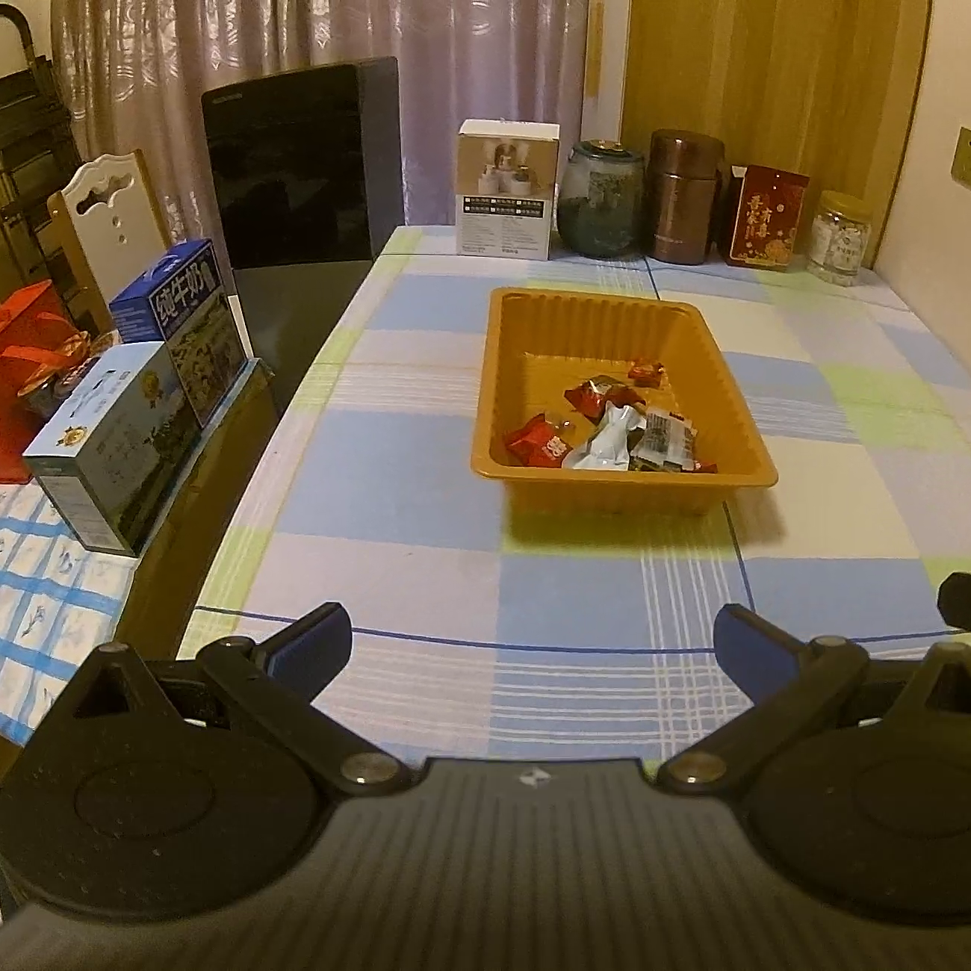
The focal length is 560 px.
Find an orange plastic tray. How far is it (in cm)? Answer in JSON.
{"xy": [546, 338], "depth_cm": 56.1}
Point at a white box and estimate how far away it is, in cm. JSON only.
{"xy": [504, 160], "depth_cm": 65.0}
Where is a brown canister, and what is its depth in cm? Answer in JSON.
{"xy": [687, 160], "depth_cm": 67.3}
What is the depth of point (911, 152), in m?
0.671
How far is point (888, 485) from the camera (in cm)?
45.1
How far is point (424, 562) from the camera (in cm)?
37.8
